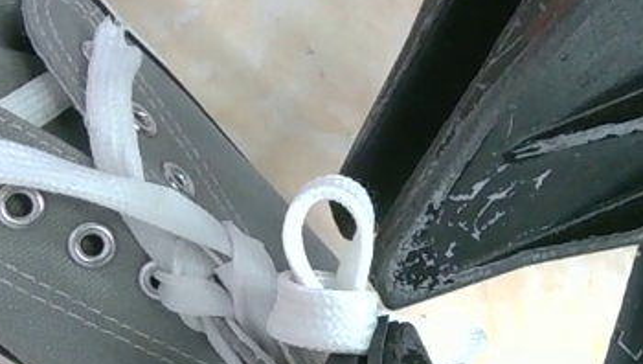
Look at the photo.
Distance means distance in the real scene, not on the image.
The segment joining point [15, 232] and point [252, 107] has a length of 4.0 in.
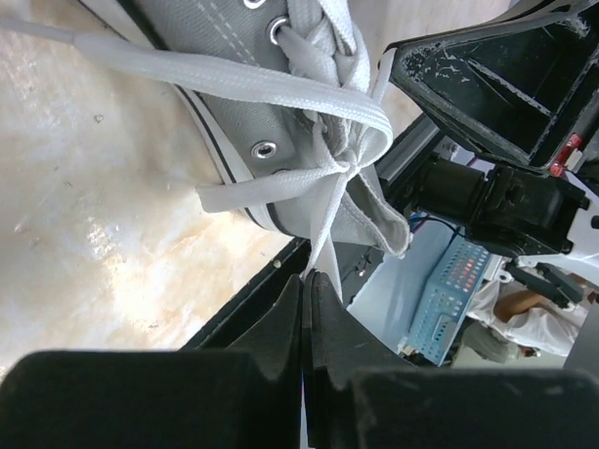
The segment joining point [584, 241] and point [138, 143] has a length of 15.6 in.
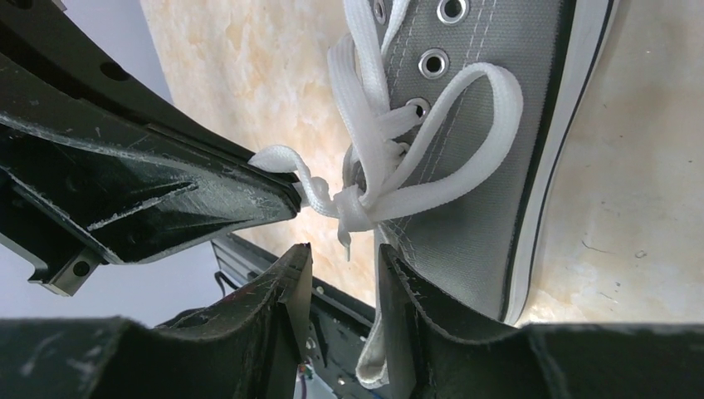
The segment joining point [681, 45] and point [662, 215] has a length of 2.1 in.
